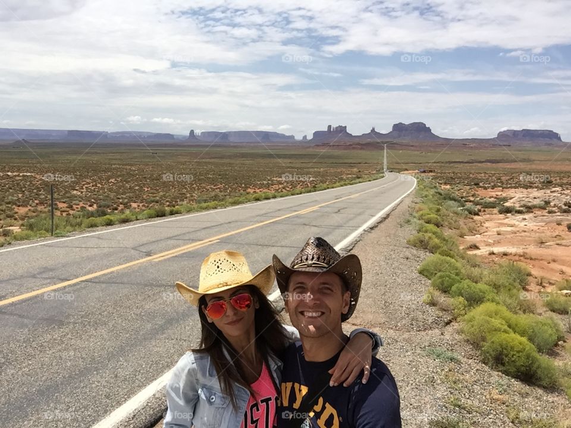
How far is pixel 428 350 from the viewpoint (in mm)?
5297

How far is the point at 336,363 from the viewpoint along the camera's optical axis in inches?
83.2

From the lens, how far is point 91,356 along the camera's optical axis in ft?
15.4

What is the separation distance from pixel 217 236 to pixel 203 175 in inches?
2211

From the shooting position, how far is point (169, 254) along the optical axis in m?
9.70

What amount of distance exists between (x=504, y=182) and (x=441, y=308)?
62.9m

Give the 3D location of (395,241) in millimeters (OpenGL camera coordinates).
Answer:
(3037, -745, -12812)

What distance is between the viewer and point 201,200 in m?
31.4

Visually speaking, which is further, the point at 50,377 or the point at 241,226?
the point at 241,226

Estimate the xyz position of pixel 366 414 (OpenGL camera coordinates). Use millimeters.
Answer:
(324, -804, -1871)

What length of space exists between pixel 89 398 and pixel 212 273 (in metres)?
2.29

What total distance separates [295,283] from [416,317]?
4718 millimetres

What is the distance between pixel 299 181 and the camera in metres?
64.9

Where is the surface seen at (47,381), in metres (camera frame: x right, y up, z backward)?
(-2.12, -1.49, -4.15)

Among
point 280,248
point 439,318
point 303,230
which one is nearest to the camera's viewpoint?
point 439,318

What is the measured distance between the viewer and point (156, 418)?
3715 mm

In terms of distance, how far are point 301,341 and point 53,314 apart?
178 inches

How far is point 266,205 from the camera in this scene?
71.6 ft

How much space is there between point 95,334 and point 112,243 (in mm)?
5814

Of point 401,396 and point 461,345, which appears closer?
point 401,396

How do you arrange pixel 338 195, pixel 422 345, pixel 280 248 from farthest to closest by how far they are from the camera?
1. pixel 338 195
2. pixel 280 248
3. pixel 422 345

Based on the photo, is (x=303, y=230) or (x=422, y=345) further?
(x=303, y=230)

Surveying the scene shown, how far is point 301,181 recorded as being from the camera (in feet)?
221
